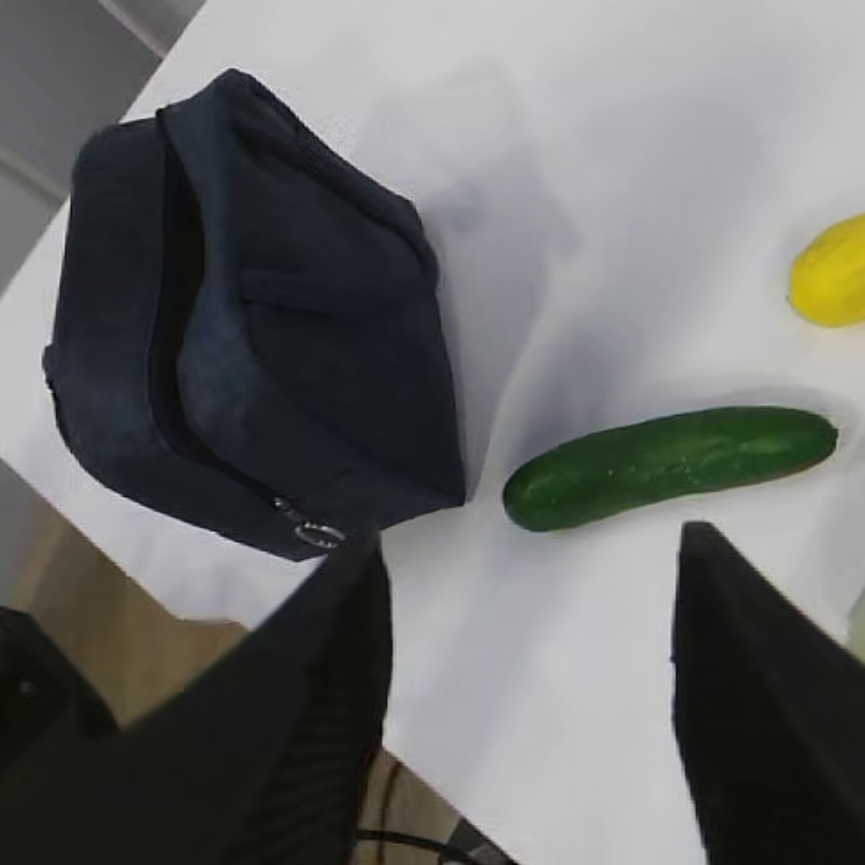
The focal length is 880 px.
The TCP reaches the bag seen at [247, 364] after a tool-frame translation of 111 millimetres to the left, 66 millimetres down and 246 millimetres forward.
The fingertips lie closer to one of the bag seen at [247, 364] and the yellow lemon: the bag.
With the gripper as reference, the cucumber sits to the right.
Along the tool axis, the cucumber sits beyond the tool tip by 287 millimetres.
